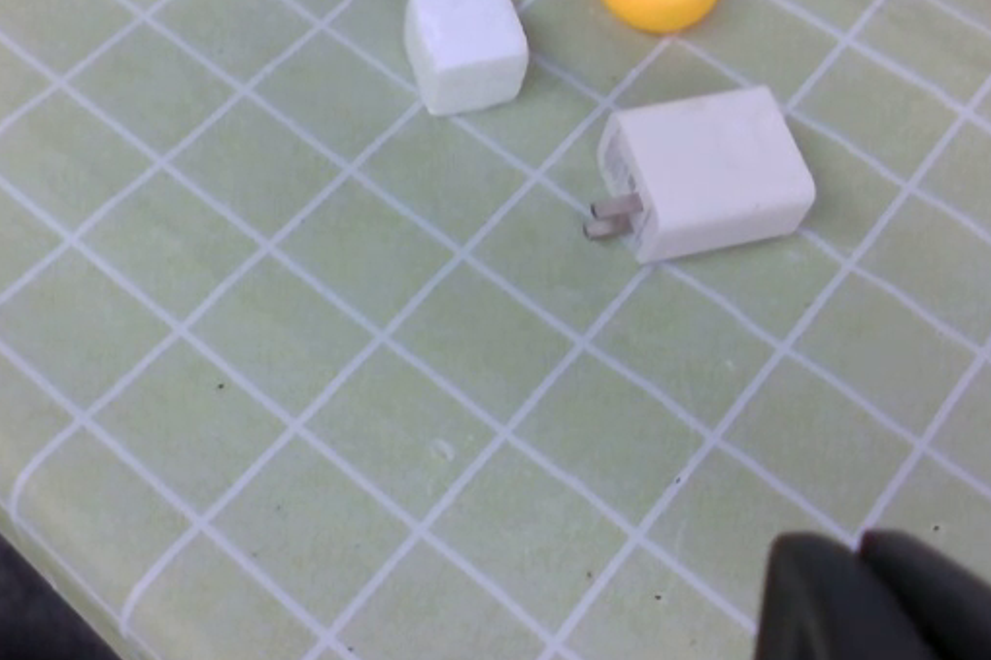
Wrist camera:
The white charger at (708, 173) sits 36.9 centimetres from the camera.
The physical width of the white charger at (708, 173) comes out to 6.0 centimetres.
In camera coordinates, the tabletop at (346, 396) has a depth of 36.1 centimetres.
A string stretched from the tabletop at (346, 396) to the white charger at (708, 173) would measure 13.3 centimetres.
